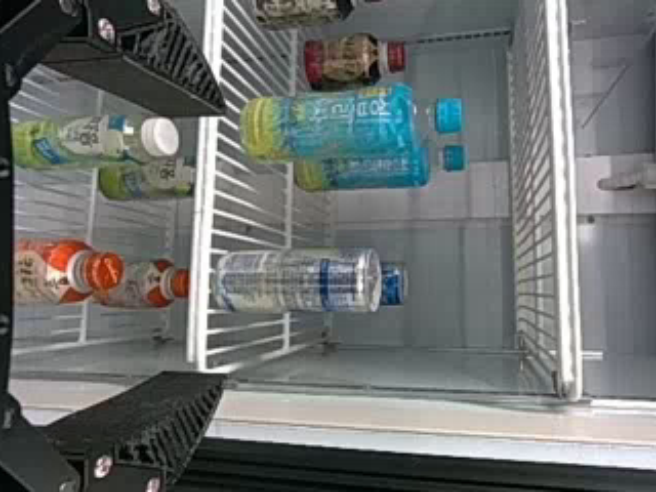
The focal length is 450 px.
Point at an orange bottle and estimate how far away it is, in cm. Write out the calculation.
Position in the image: (64, 271)
Endpoints: (68, 240), (68, 302)
Apparent size = 302 - 240 = 62 px
Real size ≈ 6.3 cm
Distance = focal length * real size / apparent size = 450 * 6.3 / 62 = 45.7 cm
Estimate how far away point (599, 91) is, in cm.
63.8
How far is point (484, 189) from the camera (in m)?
0.66
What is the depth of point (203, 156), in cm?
36.9
